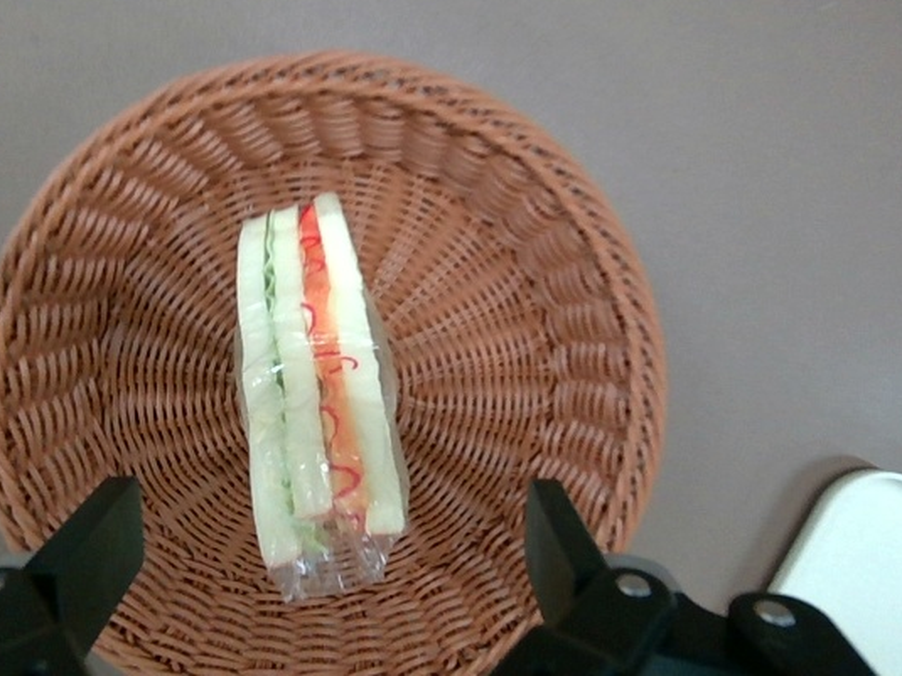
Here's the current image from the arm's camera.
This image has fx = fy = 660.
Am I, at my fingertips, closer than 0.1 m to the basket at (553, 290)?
No.

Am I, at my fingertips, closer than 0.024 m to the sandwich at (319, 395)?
No.

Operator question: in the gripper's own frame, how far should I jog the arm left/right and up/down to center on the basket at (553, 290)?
Right: 0.091 m, up: 0.023 m.

